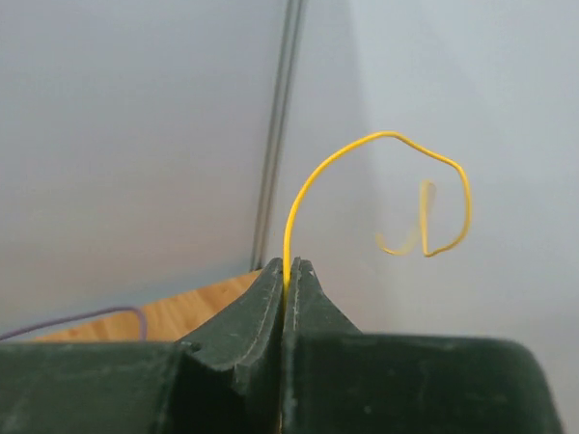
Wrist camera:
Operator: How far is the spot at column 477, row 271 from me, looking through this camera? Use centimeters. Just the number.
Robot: 63.9
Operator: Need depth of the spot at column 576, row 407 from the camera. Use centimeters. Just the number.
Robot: 55.3
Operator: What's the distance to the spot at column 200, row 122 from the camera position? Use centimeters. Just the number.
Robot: 87.4
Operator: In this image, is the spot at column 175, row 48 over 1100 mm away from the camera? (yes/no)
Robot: no
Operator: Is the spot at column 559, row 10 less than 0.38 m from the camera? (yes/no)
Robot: no
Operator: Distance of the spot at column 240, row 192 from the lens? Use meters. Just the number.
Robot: 1.035
